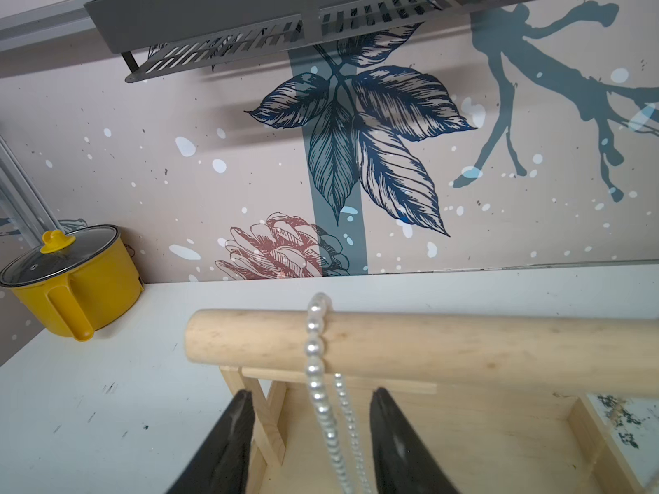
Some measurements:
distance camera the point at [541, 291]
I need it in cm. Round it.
43 cm

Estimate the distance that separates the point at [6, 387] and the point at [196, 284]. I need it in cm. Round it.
29 cm

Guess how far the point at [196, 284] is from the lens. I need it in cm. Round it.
54 cm

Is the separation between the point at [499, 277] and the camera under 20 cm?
no

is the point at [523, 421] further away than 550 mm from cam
no

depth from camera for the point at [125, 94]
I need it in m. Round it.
0.41 m

